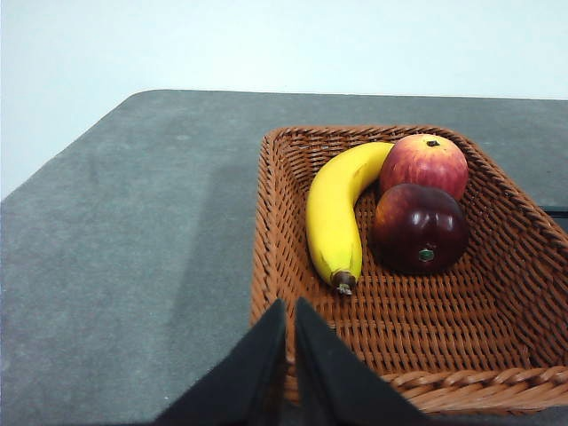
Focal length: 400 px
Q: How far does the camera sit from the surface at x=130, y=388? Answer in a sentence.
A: The distance between the lens and the surface at x=130, y=388 is 223 mm.
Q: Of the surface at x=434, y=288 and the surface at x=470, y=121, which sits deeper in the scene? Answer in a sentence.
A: Depth comparison of the surface at x=434, y=288 and the surface at x=470, y=121: the farther is the surface at x=470, y=121.
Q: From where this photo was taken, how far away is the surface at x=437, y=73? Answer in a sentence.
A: Along the camera's viewing axis, the surface at x=437, y=73 is 714 mm out.
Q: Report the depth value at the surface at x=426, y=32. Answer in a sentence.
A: The surface at x=426, y=32 lies at roughly 676 mm from the camera.
